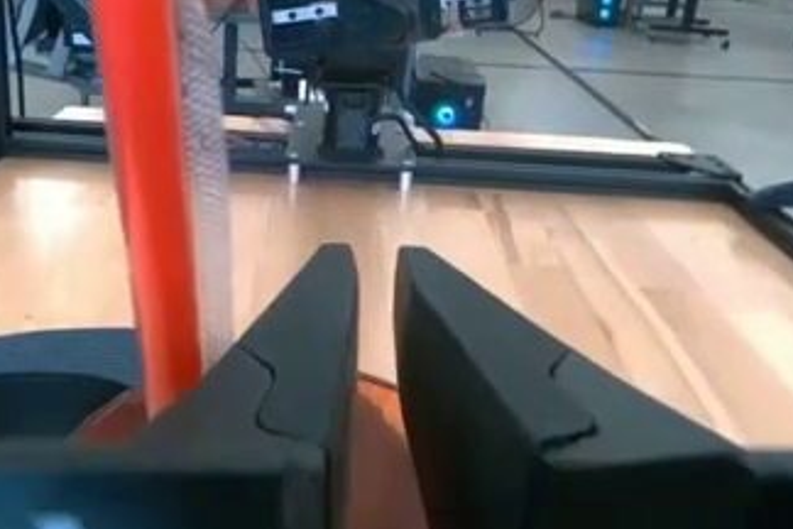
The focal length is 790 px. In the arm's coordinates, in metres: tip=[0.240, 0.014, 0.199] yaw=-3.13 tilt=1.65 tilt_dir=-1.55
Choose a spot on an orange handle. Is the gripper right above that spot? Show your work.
Orange handle: pixel (165, 258)
Going straight down, the gripper lands: below the picture
Offset right in the picture: about -0.025 m
Offset up in the picture: about -0.021 m (measured parallel to the ground, though from here the point appears above the landing spot)
Picture right, in the arm's axes = (cos(yaw), sin(yaw)) = (cos(-3.13), sin(-3.13)) = (-1.000, -0.012)
Picture up, in the arm's axes = (-sin(yaw), cos(yaw)) = (0.012, -1.000)
Move = offset right * picture right + offset up * picture up = -0.025 * (-1.000, -0.012) + (-0.021) * (0.012, -1.000) = (0.025, 0.021) m
Target = tip + move = (0.240, 0.014) + (0.025, 0.021) = (0.265, 0.035) m
Length of the move = sqrt(0.025^2 + 0.021^2) = 0.033 m
Lined up (within 0.02 m)? 0.033 >= 0.02, so no
